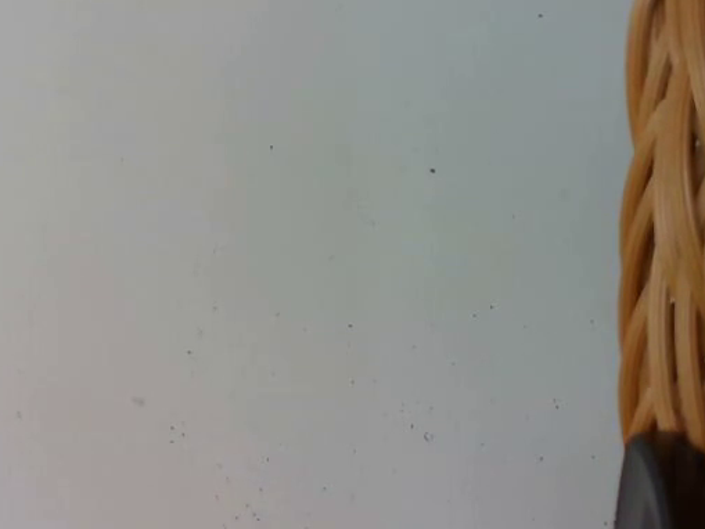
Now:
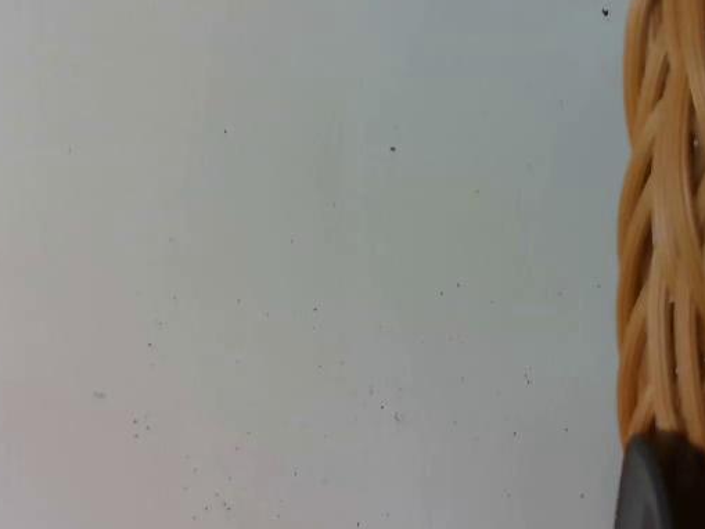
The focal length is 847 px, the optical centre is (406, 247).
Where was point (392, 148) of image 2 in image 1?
[428, 170]
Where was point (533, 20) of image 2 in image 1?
[569, 48]
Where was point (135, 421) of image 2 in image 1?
[169, 429]
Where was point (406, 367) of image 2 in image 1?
[435, 386]
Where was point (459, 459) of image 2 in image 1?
[483, 479]
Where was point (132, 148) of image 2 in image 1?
[178, 162]
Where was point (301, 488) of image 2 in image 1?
[328, 501]
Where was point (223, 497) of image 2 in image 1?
[252, 508]
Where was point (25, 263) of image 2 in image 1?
[71, 270]
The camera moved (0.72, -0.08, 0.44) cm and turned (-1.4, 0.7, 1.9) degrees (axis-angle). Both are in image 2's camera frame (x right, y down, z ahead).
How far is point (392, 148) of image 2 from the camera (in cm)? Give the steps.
Match in image 1: (428, 170)
Lens distortion: small
Corrected for the turn = (428, 170) rotated by (1.4, -0.7, -1.9) degrees = (415, 149)
Parallax in x = 415 - 392 = 23 px
Pixels from centre = 415 - 406 = 9 px
Depth = (focal length * move right - pixels from centre * move ahead) / parallax = (847 * 0.72 - 9 * 0.44) / 23 = (609.84 - 3.96) / 23 = 605.88 / 23 = 26.3 cm
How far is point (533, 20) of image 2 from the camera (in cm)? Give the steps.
Match in image 1: (569, 48)
Lens distortion: small
Corrected for the turn = (569, 48) rotated by (1.4, -0.7, -1.9) degrees = (552, 21)
Parallax in x = 552 - 533 = 19 px
Pixels from centre = 552 - 406 = 146 px
Depth = (focal length * move right - pixels from centre * move ahead) / parallax = (847 * 0.72 - 146 * 0.44) / 19 = (609.84 - 64.24) / 19 = 545.6 / 19 = 28.7 cm
